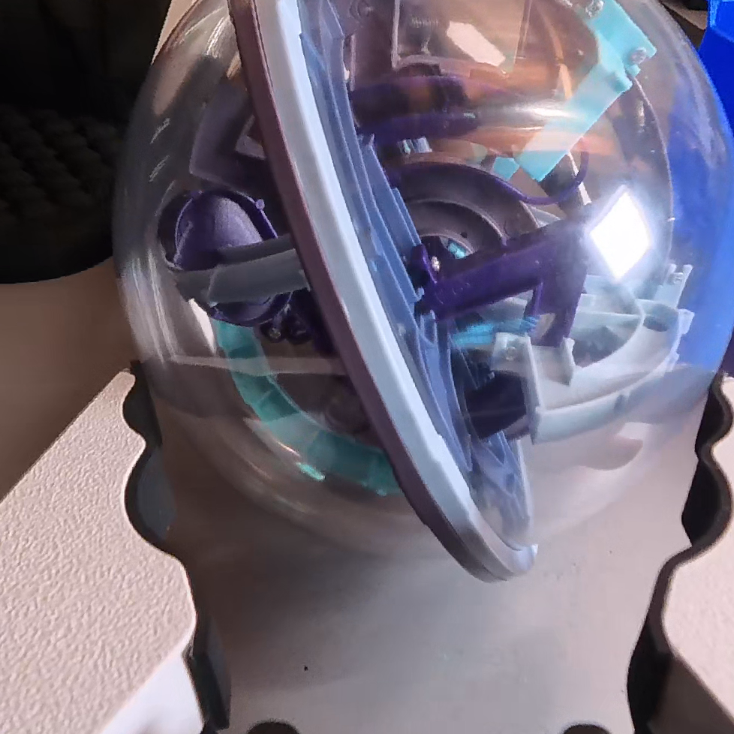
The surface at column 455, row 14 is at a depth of 0.115 m.
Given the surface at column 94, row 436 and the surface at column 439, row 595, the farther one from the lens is the surface at column 439, row 595.
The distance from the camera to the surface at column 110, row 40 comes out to 0.330 m.
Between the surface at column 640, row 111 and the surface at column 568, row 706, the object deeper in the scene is the surface at column 568, row 706.
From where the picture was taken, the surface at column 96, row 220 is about 0.297 m away.
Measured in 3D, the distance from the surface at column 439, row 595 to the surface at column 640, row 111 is 0.145 m.
